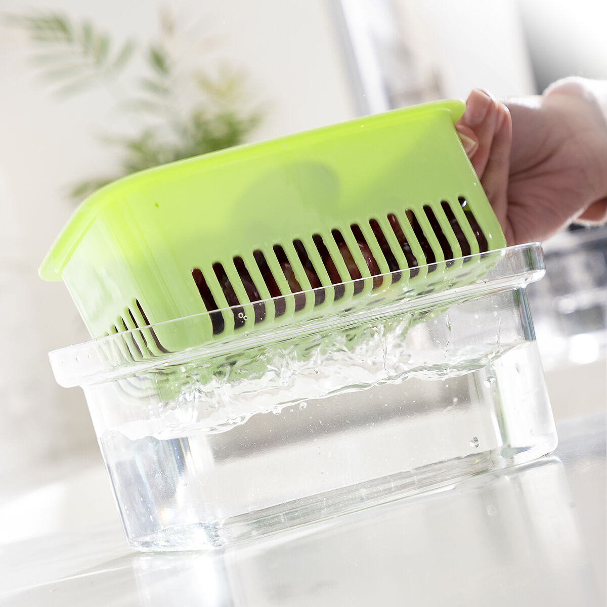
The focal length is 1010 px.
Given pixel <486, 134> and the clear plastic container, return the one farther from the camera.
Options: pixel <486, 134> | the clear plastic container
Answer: pixel <486, 134>
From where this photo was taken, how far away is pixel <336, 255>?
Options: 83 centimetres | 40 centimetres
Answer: 40 centimetres
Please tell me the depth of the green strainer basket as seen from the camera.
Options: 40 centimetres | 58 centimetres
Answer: 40 centimetres
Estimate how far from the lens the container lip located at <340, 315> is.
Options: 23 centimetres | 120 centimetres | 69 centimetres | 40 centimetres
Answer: 40 centimetres
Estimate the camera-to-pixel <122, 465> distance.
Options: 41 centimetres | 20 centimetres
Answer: 41 centimetres
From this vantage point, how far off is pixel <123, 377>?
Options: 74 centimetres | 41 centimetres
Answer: 41 centimetres
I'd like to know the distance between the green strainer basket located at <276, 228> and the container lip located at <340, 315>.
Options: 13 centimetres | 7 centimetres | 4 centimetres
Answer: 4 centimetres
